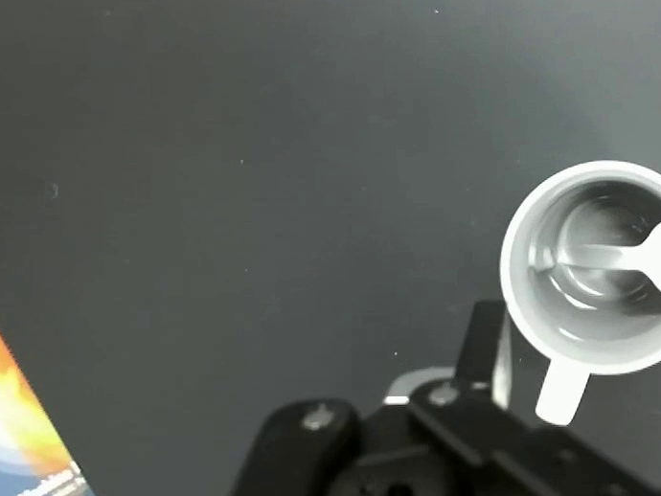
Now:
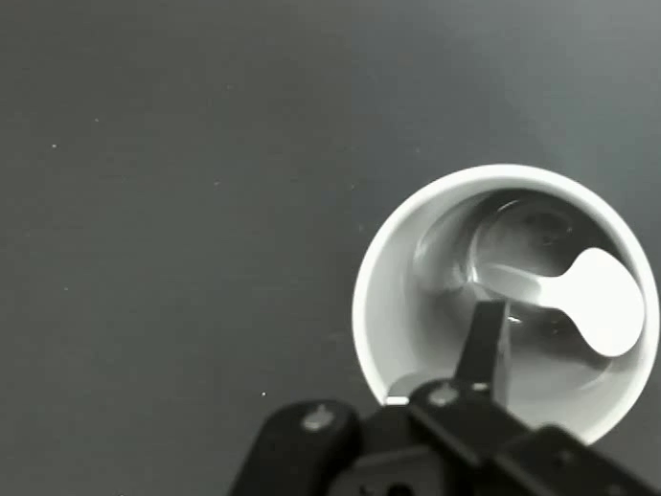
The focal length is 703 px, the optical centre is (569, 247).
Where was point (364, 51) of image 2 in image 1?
[478, 85]
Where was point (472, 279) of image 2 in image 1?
[561, 259]
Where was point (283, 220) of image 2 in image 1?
[413, 216]
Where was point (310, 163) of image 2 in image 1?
[435, 172]
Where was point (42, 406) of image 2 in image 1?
[224, 364]
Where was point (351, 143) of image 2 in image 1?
[466, 156]
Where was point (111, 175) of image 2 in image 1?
[283, 183]
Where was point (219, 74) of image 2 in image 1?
[367, 104]
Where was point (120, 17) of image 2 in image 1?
[294, 63]
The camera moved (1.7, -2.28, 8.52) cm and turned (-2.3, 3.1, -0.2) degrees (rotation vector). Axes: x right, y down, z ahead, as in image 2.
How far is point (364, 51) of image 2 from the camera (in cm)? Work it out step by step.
Same point in image 1: (478, 85)
Lens distortion: small
Without the rotation = (478, 85) rotated by (2.3, -3.1, 0.2) degrees = (439, 53)
Disparity in x = 439 - 364 = 75 px
Pixels from centre = 439 - 569 = -130 px
Depth = (focal length × move right - pixels from centre × move ahead) / disparity = (703 × 1.7 - (-130) × 8.52) / 75 = (1195.1 - (-1107.6)) / 75 = 2302.7 / 75 = 30.7 cm
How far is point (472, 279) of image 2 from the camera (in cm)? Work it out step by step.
Same point in image 1: (561, 259)
Lens distortion: small
Without the rotation = (561, 259) rotated by (2.3, -3.1, 0.2) degrees = (523, 231)
Disparity in x = 523 - 472 = 51 px
Pixels from centre = 523 - 569 = -46 px
Depth = (focal length × move right - pixels from centre × move ahead) / disparity = (703 × 1.7 - (-46) × 8.52) / 51 = (1195.1 - (-391.92)) / 51 = 1587.02 / 51 = 31.1 cm
